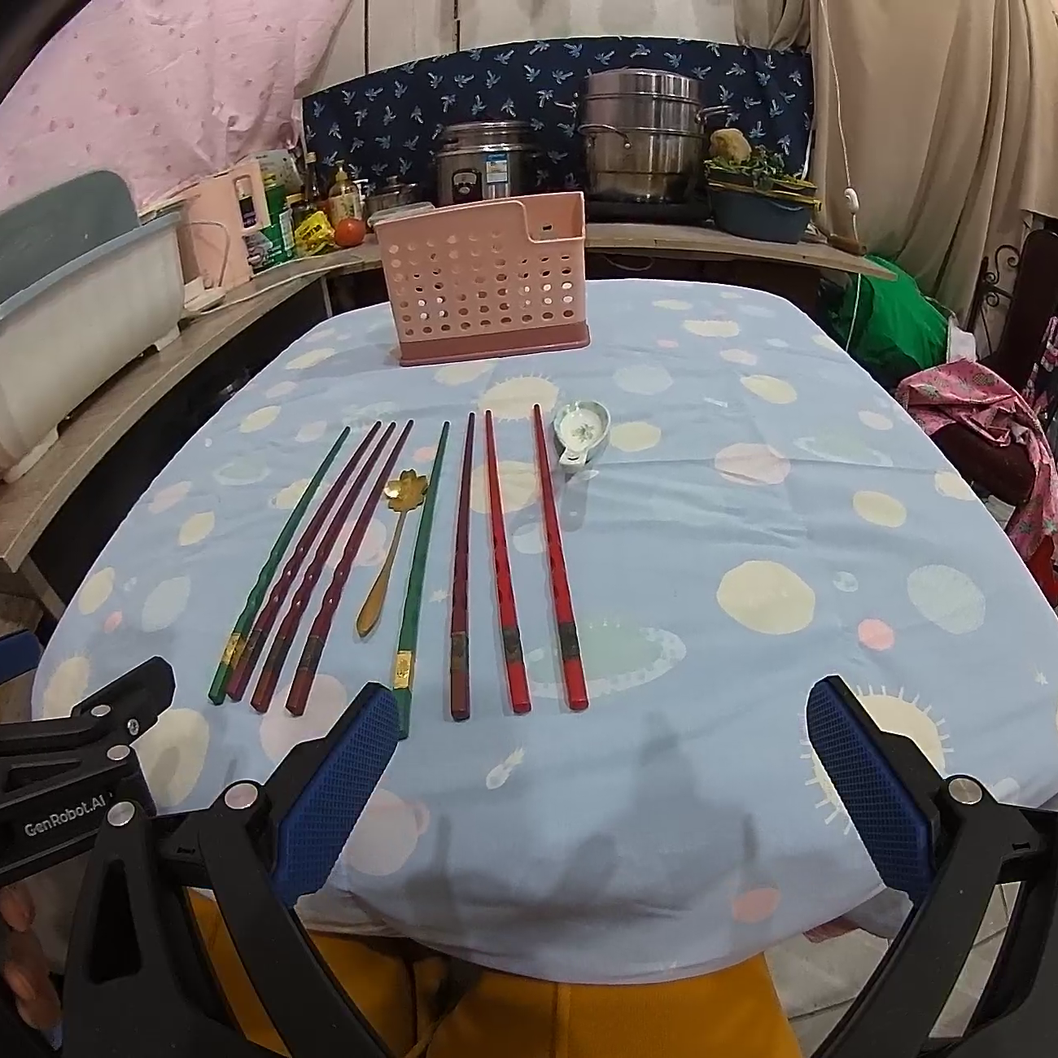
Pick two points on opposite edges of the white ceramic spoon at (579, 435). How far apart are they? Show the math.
Real size ~ 3.5 cm
Edge pixels: (555, 440), (607, 431)
Apparent size = sqrt((607 - 555)**2 + (440 - 431)**2) = 53 px
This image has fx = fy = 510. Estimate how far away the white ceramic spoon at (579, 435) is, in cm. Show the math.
Depth = focal length * real size / apparent size = 510 * 3.5 / 53 = 33.7 cm
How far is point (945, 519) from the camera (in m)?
0.270
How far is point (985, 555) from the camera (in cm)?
24.6
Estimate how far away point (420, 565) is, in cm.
24.7
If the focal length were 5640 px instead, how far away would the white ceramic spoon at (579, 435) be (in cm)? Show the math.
Depth = focal length * real size / apparent size = 5640 * 3.5 / 53 = 372.5 cm
